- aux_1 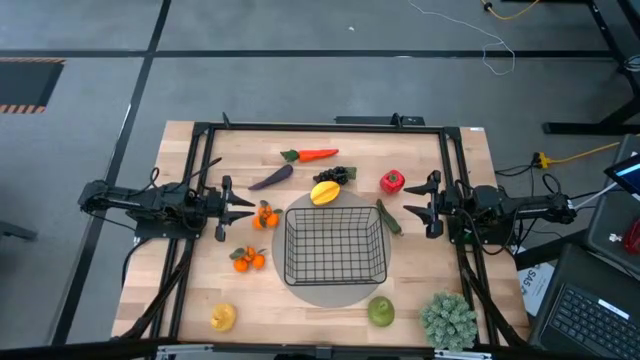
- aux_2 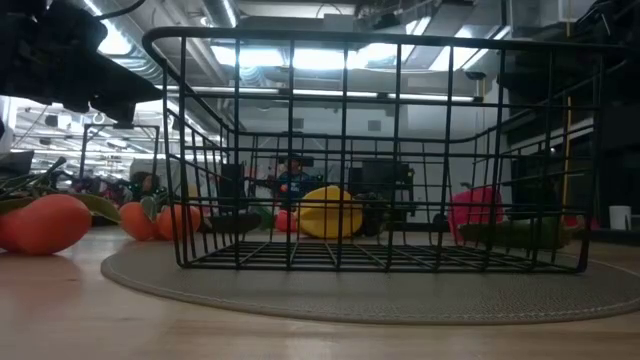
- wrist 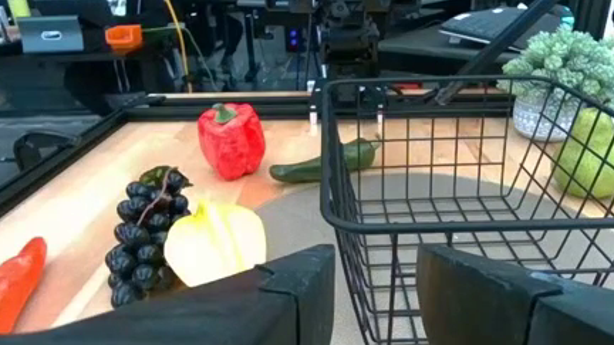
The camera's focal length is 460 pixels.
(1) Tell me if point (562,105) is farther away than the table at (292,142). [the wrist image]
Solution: no
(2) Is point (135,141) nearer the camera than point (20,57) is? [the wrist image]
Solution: yes
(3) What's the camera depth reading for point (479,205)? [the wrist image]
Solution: 48.3 cm
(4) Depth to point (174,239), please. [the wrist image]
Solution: 34.0 cm
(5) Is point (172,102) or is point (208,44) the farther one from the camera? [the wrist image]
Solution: point (208,44)
